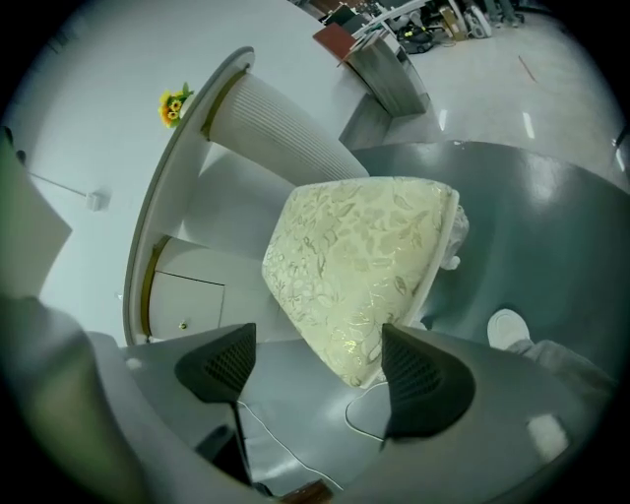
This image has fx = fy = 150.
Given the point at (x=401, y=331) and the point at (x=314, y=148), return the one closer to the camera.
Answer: The point at (x=401, y=331).
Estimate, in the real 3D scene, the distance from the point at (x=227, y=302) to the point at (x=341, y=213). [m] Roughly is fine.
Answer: 0.46 m.
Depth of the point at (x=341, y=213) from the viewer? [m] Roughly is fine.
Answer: 0.19 m.
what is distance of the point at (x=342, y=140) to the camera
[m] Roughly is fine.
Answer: 0.97 m.
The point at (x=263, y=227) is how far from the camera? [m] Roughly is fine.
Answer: 0.92 m.
